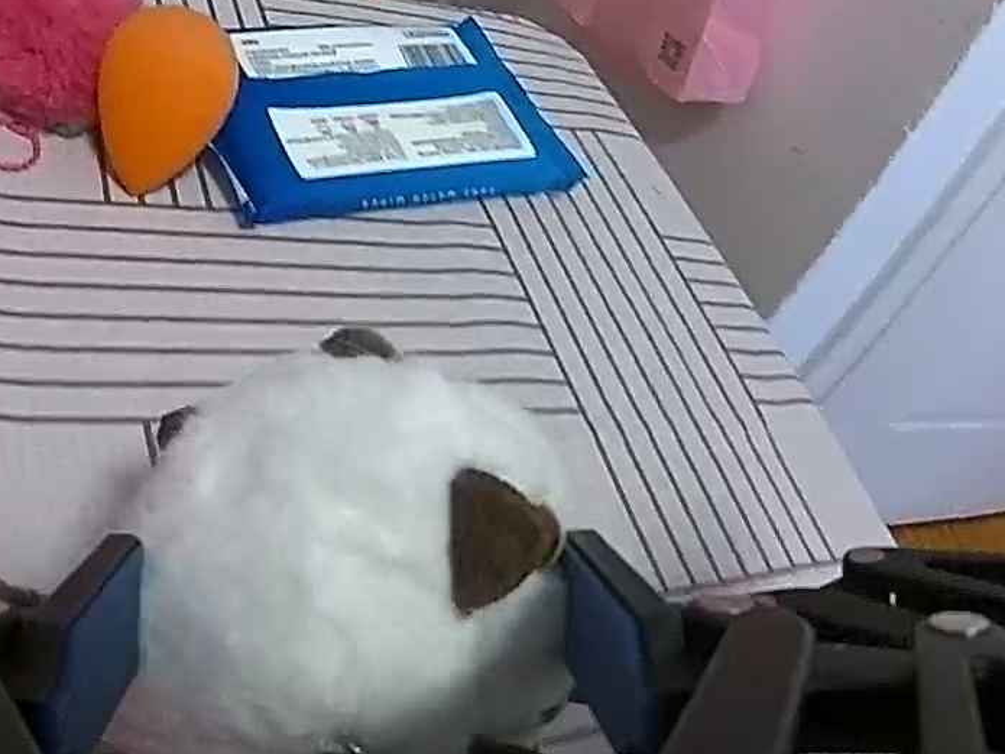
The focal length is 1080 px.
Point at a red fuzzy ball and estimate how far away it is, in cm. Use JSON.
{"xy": [32, 12], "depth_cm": 30.0}
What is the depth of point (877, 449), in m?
1.119
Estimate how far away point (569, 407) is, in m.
0.308
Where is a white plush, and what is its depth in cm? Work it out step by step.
Pixel: (289, 521)
Opposite edges: (336, 748), (354, 359)
Span in pixels = sqrt((354 - 336)**2 + (748 - 359)**2) = 389 px
Actual span ~ 5.7 cm
Depth = focal length * actual span / span in pixels = 1080 * 5.7 / 389 = 15.8 cm
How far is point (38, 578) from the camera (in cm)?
21.8
